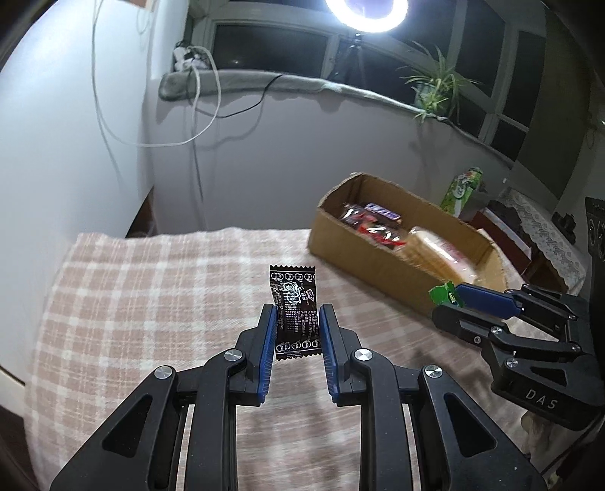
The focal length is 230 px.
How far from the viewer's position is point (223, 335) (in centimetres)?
18.5

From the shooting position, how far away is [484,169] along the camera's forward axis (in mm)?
777

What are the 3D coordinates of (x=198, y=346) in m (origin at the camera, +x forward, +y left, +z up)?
(0.172, 0.084, -0.081)

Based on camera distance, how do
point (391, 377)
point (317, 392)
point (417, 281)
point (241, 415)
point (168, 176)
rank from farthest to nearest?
point (168, 176)
point (417, 281)
point (317, 392)
point (241, 415)
point (391, 377)

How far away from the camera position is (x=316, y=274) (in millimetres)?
256

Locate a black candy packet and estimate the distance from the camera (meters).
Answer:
(294, 310), 0.116 meters

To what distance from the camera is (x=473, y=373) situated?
7.00 inches

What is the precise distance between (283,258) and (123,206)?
1.313 ft

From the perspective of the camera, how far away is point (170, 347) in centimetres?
16.5

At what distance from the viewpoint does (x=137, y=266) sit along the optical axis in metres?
0.215

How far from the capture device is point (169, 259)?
23.2 centimetres

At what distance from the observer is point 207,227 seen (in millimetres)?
721

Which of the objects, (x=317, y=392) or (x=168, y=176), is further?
(x=168, y=176)

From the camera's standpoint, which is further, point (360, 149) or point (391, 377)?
point (360, 149)

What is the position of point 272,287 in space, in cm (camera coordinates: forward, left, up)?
(12.3, 1.4, -1.9)

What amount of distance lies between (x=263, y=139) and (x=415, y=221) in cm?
44.5

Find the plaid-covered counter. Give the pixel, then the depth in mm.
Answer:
[151, 287], 201 mm

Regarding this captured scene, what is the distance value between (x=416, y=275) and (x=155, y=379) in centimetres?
21.8

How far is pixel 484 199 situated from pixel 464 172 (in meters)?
0.146
